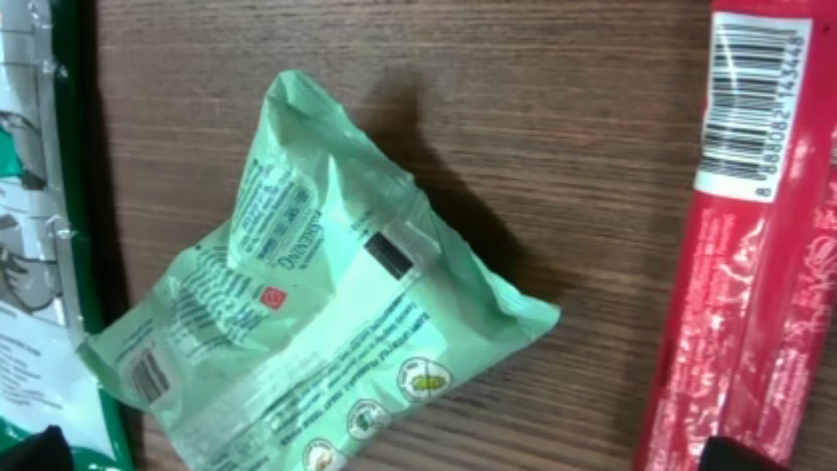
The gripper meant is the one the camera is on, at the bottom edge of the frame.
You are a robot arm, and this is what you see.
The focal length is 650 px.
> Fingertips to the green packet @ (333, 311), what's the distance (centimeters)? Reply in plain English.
Distance from the claw tips to the green packet @ (333, 311) is estimated at 5.8 centimeters.
